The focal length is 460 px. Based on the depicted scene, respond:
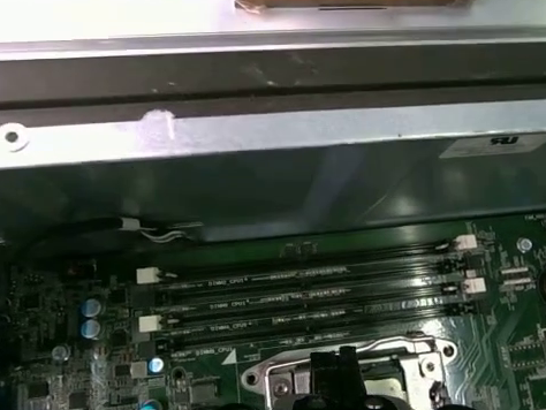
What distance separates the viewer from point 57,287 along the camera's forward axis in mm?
215

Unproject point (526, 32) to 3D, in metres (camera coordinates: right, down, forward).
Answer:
(0.168, -0.114, 0.285)

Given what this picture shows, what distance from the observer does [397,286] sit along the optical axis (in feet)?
0.722

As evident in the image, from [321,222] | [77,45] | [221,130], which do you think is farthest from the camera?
[77,45]

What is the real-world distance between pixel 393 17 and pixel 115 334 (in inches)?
9.46

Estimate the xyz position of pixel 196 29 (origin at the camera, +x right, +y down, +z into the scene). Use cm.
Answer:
(-4.5, -10.5, 27.3)

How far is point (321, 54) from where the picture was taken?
0.081 m

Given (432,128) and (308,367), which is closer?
(432,128)

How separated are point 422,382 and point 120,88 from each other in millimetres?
188

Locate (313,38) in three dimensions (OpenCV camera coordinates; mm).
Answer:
(25, -102, 277)

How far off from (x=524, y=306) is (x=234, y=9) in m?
0.234

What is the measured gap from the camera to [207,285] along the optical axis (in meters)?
0.217

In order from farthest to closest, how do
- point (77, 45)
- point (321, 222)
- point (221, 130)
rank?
point (77, 45) > point (321, 222) > point (221, 130)

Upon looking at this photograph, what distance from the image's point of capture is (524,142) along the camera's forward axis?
123mm

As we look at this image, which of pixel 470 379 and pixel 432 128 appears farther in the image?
pixel 470 379

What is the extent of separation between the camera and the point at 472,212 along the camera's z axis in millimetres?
215

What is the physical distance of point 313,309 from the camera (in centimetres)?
21.6

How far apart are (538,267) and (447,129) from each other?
188mm

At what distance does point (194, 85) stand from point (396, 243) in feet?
0.556

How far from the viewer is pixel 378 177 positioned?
0.145 metres

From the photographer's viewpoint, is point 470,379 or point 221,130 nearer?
point 221,130

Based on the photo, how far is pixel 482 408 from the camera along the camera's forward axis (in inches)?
8.28

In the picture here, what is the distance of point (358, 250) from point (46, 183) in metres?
0.145
